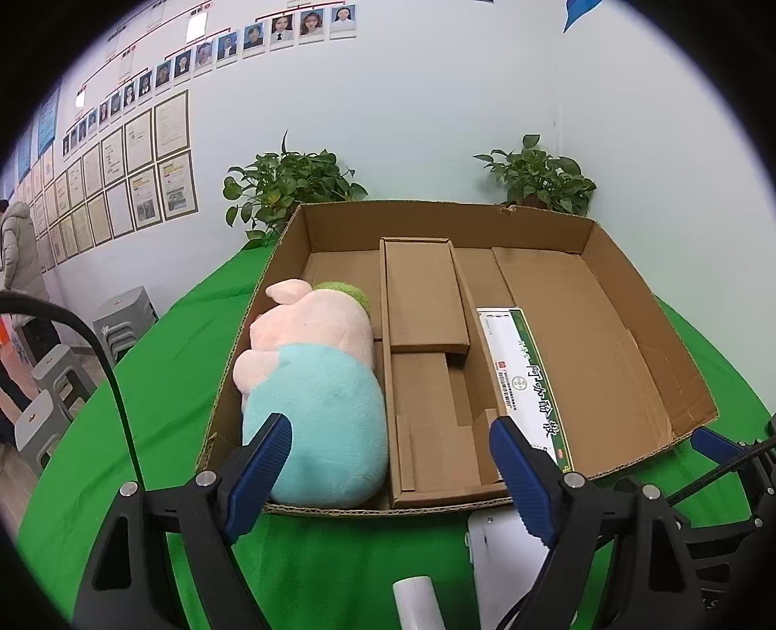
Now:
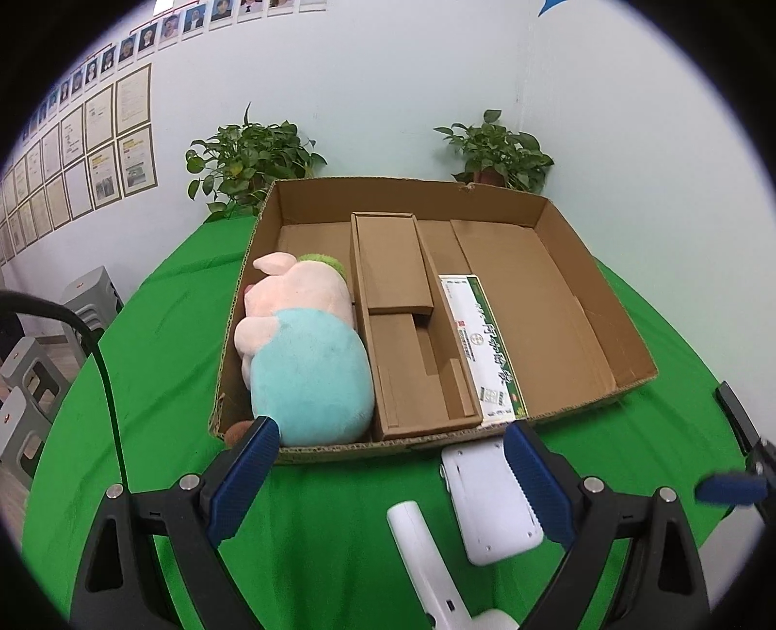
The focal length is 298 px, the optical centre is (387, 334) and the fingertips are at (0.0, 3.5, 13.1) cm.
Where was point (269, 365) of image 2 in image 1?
[261, 408]
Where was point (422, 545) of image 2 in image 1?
[426, 624]
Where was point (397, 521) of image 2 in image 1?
[402, 598]
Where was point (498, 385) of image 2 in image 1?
[543, 438]
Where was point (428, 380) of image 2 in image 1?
[459, 432]
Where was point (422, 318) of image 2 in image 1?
[457, 357]
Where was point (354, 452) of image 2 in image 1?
[358, 516]
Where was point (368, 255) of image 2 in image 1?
[396, 284]
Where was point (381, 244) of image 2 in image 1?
[412, 272]
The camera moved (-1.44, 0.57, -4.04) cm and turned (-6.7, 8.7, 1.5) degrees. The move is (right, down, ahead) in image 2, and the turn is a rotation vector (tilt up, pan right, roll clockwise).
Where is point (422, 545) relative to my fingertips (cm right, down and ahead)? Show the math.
In image 1: (426, 624)
Lens distortion: too large to triangulate
Depth ≈ 16.1 cm
Right of the camera ≈ 2.3 cm
Down from the camera ≈ 14.1 cm
From the fingertips = (right, down, depth) - fingertips = (2.3, 14.1, 16.1) - (0.0, 3.5, 13.1) = (2.3, 10.6, 3.0) cm
Between the fingers? no
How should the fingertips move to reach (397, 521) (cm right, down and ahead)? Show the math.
In image 1: (402, 598)
Lens distortion: too large to triangulate
Depth ≈ 17.8 cm
Right of the camera ≈ 0.7 cm
Down from the camera ≈ 13.0 cm
From the fingertips = (right, down, depth) - fingertips = (0.7, 13.0, 17.8) - (0.0, 3.5, 13.1) = (0.7, 9.5, 4.7) cm
Between the fingers? no
